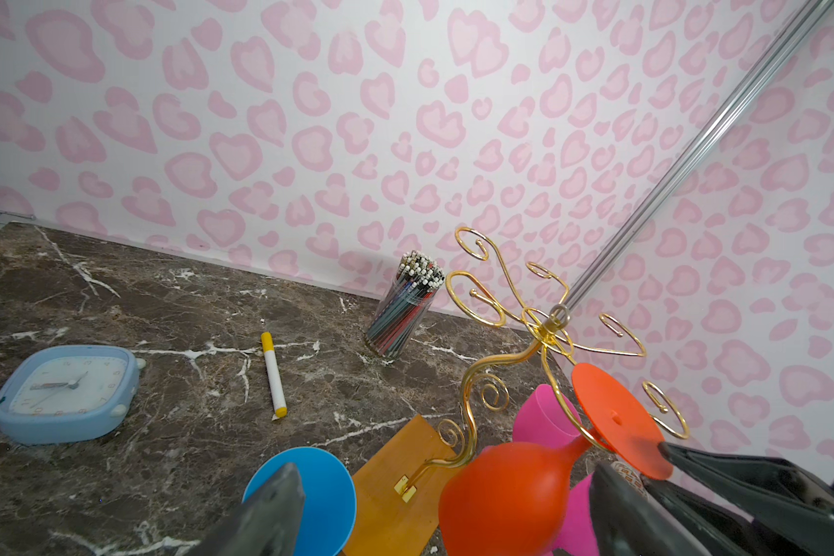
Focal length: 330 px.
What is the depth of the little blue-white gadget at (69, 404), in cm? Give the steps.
True size ≈ 9.8 cm
Opposite edges: (66, 345), (71, 441)
Size in pixels = √((71 - 66)² + (441 - 345)²) = 96 px
Distance = focal length × true size / size in pixels = 330 × 9.8 / 96 = 33.7 cm
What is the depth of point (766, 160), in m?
0.703
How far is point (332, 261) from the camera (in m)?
0.710
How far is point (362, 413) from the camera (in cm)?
52.6
